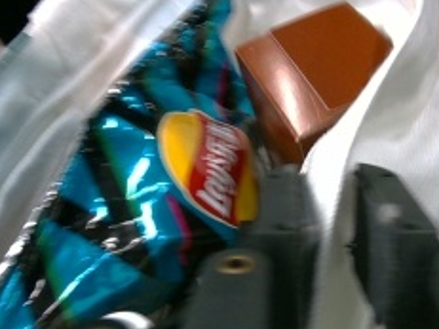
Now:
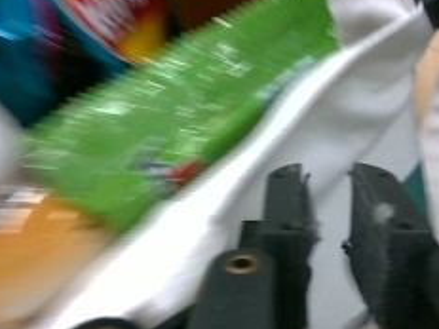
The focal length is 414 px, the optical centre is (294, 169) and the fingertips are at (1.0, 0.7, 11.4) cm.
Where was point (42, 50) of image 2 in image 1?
[184, 247]
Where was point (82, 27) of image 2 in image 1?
[207, 214]
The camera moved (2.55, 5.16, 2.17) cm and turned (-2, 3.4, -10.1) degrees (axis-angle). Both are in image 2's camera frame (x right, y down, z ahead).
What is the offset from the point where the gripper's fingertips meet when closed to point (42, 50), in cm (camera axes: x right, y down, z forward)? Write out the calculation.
Same point in image 1: (184, 247)
Lens distortion: small
Without the rotation = (184, 247) rotated by (2, -3.4, 10.1) degrees = (147, 211)
Disparity in y = 211 - 50 = 161 px
Pixels from centre = 211 - 169 = 42 px
Depth = (focal length * move down - pixels from centre * move ahead) / disparity = (414 * 5.16 - 42 * 2.17) / 161 = (2136.24 - 91.14) / 161 = 2045.1 / 161 = 12.7 cm
Right of the camera = (x - centre x) * depth / focal length = (42 - 294) * 12.7 / 414 = -7.7 cm
Down from the camera = (y - centre y) * depth / focal length = (50 - 169) * 12.7 / 414 = -3.7 cm
Offset = (right, down, depth) - fingertips = (-7.7, -3.7, 12.7) - (1.0, 0.7, 11.4) = (-8.7, -4.4, 1.3) cm
Would closing now pinch that exact spot? no
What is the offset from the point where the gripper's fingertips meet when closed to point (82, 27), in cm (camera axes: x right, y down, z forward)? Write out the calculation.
Same point in image 1: (207, 214)
Lens distortion: small
Without the rotation = (207, 214) rotated by (2, -3.4, 10.1) degrees = (176, 182)
Disparity in y = 182 - 27 = 155 px
Pixels from centre = 182 - 169 = 13 px
Depth = (focal length * move down - pixels from centre * move ahead) / disparity = (414 * 5.16 - 13 * 2.17) / 155 = (2136.24 - 28.21) / 155 = 2108.03 / 155 = 13.6 cm
Right of the camera = (x - centre x) * depth / focal length = (82 - 294) * 13.6 / 414 = -7.0 cm
Down from the camera = (y - centre y) * depth / focal length = (27 - 169) * 13.6 / 414 = -4.7 cm
Offset = (right, down, depth) - fingertips = (-7.0, -4.7, 13.6) - (1.0, 0.7, 11.4) = (-8.0, -5.4, 2.2) cm
Would closing now pinch that exact spot? no
